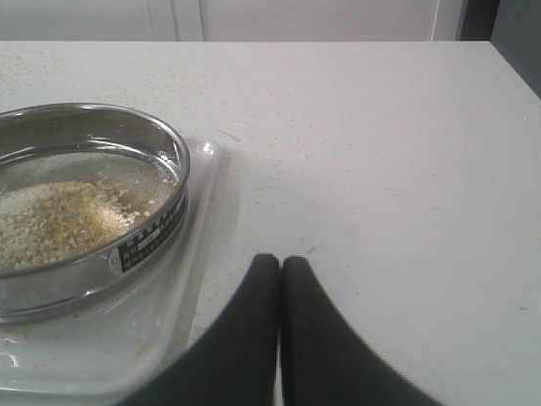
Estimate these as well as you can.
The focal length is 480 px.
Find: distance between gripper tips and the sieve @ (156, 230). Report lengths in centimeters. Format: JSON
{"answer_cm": 23.7}
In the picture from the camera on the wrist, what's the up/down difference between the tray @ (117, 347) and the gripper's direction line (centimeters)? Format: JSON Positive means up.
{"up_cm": -14.5}
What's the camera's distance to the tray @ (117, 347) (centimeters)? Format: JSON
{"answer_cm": 30.4}
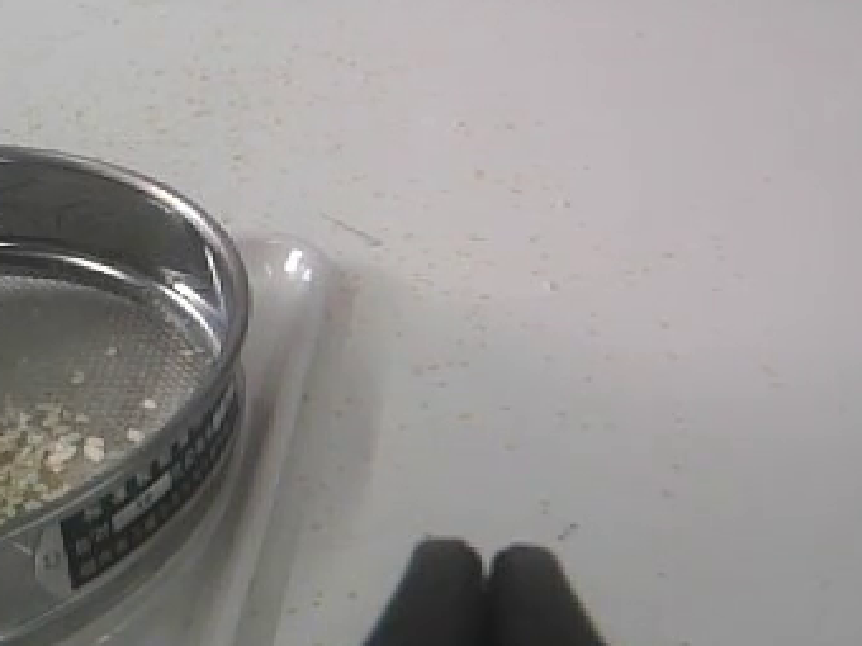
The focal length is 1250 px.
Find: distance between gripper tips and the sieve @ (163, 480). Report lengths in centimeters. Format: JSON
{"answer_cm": 23.8}
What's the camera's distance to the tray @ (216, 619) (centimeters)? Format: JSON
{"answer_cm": 34.0}
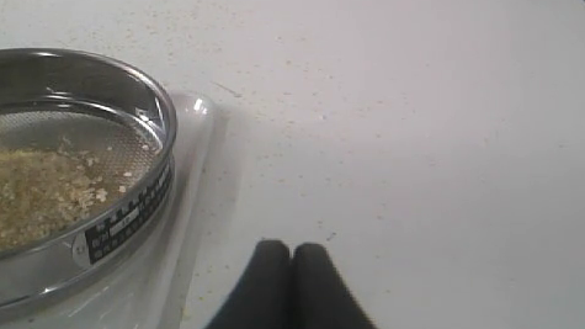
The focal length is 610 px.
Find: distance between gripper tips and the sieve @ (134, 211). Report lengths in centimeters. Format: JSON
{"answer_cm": 23.8}
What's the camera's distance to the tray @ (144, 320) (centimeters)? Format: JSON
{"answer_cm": 31.8}
